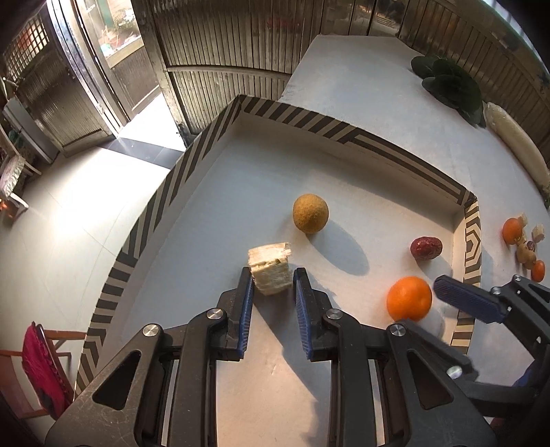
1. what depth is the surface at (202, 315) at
7.6 centimetres
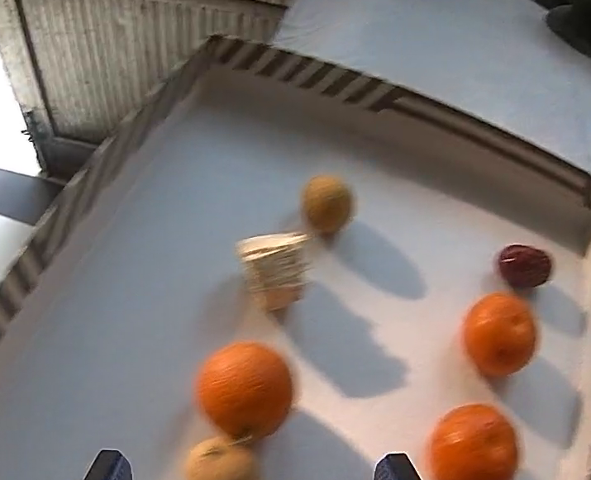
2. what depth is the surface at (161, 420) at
16.4 centimetres
